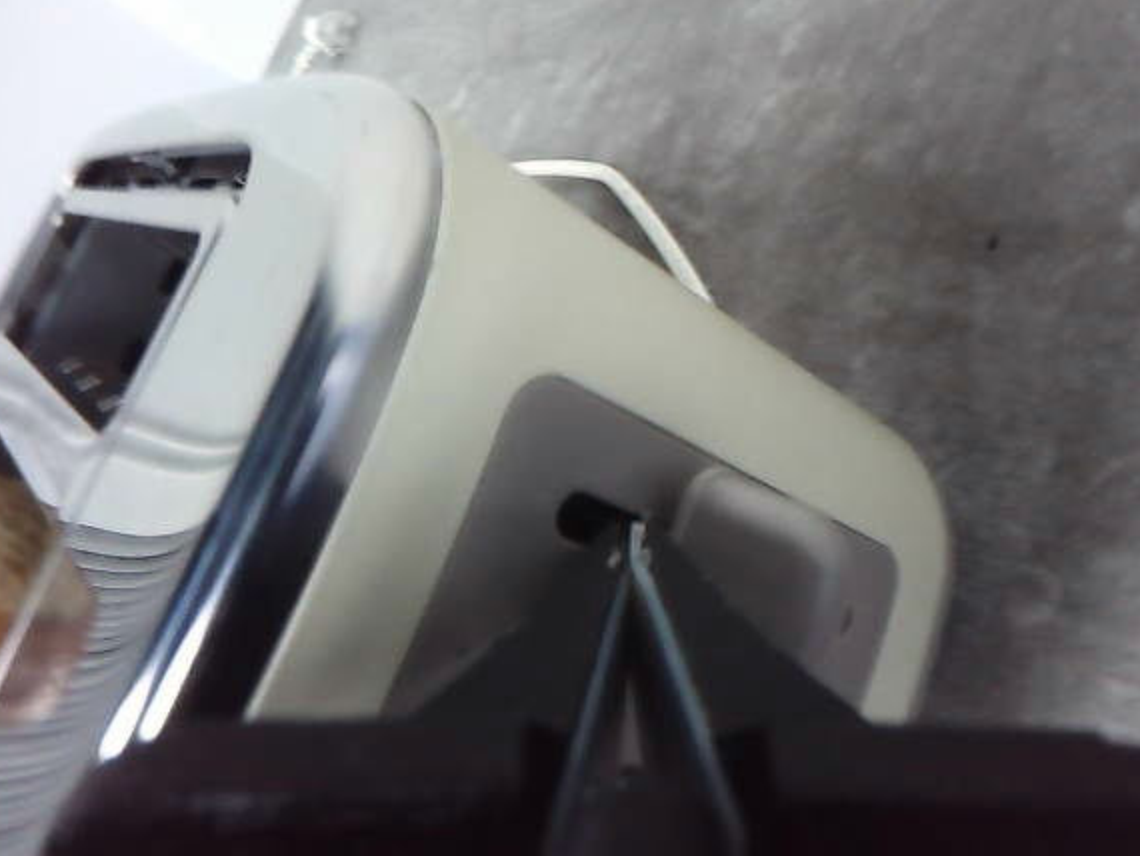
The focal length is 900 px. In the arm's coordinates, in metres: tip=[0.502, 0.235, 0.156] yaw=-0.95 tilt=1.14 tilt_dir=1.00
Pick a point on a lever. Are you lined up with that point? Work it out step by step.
Lever: at (575, 519)
Where the gripper would land if it went straight down: (997, 775)
Offset right in the image ≈ -0.008 m
Offset up in the image ≈ 0.012 m
Image right, in the arm's axes = (cos(yaw), sin(yaw)) = (cos(-0.95), sin(-0.95)) = (0.582, -0.813)
Image up, in the arm's axes = (-sin(yaw), cos(yaw)) = (0.813, 0.582)
Move = offset right · image right + offset up · image up = -0.008 · (0.582, -0.813) + 0.012 · (0.813, 0.582) = (0.005, 0.013) m
New position = tip + move = (0.502, 0.235) + (0.005, 0.013) = (0.507, 0.248) m
Length of the move = √(0.005² + 0.013²) = 0.014 m
Lined up (within 0.02 m)? 0.014 < 0.02, so yes
